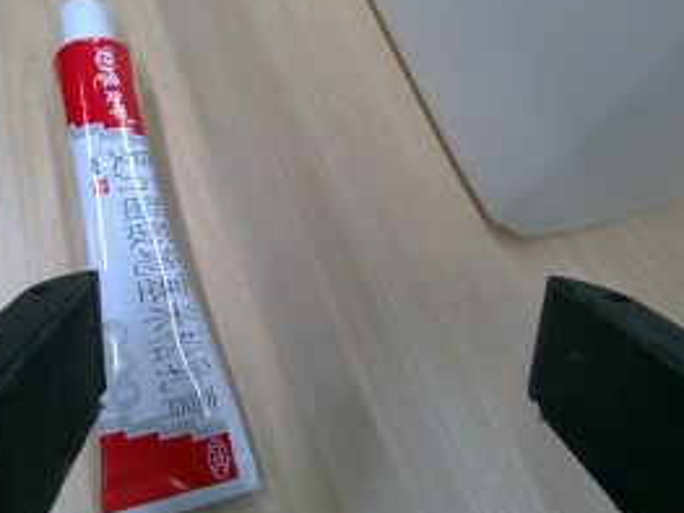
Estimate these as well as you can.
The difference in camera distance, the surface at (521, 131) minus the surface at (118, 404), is 3.1 centimeters.
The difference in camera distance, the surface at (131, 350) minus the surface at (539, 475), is -3.2 centimeters.
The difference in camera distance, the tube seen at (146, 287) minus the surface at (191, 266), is -2.3 centimeters.
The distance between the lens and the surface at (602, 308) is 8.6 centimeters.
